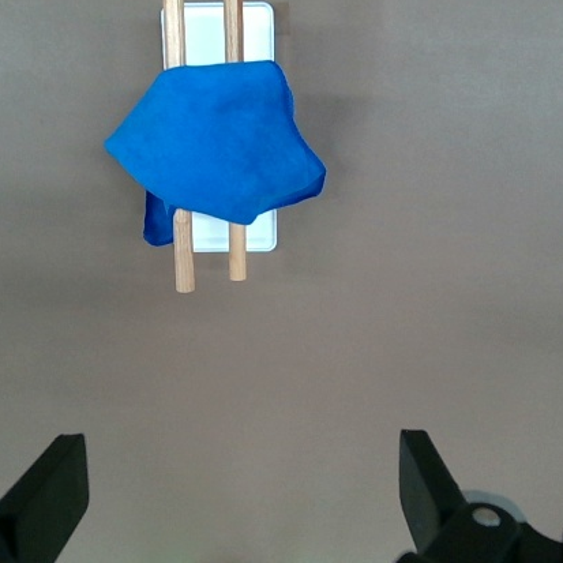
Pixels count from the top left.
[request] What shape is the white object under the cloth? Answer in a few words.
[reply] Rectangle with rounded corners
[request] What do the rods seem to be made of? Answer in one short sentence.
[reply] The rods seem to be made of wood.
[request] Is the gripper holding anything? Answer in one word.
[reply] No
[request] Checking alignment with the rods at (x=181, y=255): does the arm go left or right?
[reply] Left
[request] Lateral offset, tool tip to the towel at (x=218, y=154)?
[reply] Left by 1.4 in
